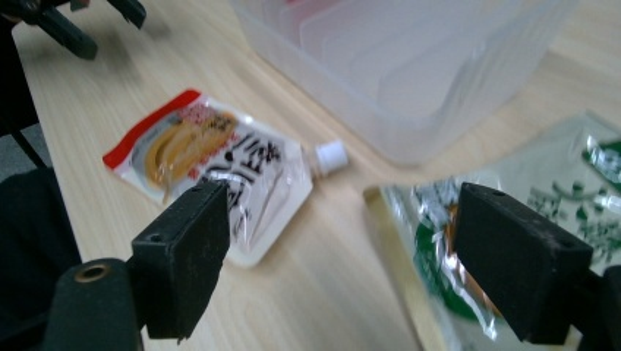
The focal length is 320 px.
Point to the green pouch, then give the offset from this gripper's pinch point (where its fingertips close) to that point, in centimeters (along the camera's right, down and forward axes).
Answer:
(558, 199), offset (12.9, 0.7, 6.3)

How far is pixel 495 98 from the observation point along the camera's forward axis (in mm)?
208

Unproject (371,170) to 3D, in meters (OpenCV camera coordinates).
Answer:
(0.041, -0.003, 0.213)

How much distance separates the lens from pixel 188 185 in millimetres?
206

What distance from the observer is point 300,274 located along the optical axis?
17.9 centimetres

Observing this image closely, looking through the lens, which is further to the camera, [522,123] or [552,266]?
[522,123]

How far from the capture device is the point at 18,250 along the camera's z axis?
268mm

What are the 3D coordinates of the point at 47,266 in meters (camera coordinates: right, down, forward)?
(-0.223, 0.078, 0.269)

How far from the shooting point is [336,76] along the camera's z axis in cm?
19.5

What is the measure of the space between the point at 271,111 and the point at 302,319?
0.159 meters

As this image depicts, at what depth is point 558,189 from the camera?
17.8cm

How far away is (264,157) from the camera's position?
0.208 m

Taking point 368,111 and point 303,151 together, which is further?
point 303,151

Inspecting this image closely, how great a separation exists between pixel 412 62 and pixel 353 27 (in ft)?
0.231

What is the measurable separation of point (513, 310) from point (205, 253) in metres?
0.075

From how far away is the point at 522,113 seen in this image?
0.227m

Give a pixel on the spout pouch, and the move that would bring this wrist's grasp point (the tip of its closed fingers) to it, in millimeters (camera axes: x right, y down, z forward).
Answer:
(213, 165), offset (-72, -13, 95)

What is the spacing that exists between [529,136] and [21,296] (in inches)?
15.76

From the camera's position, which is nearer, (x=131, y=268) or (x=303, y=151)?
(x=131, y=268)
